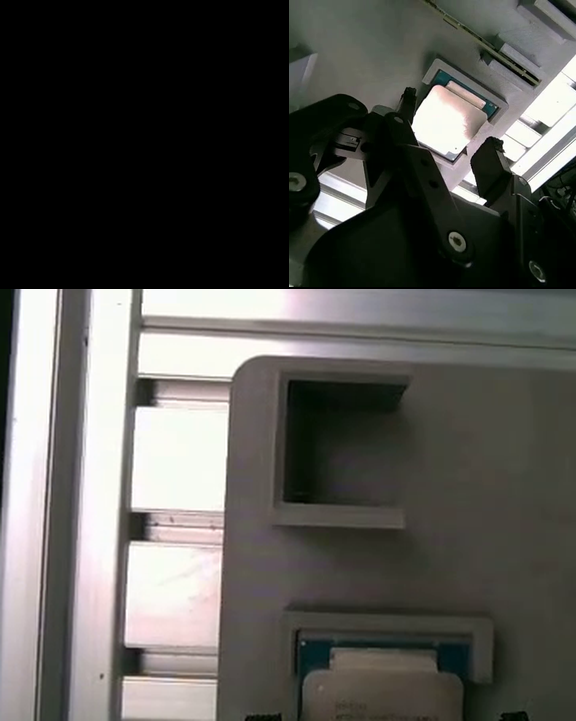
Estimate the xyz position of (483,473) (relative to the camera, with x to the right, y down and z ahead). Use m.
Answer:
(0.056, -0.009, 0.178)

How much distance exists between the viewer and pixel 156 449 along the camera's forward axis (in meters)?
0.19

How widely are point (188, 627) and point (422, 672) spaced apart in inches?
2.77

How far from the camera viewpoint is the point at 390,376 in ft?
0.47

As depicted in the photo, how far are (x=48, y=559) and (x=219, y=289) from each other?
95mm

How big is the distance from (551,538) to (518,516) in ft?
0.04

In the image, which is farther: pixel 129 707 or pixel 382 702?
pixel 129 707

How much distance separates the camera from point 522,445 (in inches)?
6.97

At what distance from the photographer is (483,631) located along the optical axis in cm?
16.8

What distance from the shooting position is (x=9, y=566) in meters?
0.19

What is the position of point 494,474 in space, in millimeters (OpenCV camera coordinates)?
(60, -9, 178)

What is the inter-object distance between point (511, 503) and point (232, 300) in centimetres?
10.2

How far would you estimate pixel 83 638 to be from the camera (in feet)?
0.63

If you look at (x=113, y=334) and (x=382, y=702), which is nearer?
(x=382, y=702)

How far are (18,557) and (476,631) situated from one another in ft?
0.44

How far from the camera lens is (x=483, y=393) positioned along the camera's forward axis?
0.18 metres

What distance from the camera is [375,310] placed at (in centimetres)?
18.8

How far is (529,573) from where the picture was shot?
0.18 m

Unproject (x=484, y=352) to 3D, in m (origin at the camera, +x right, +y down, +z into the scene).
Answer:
(0.059, -0.046, 0.185)
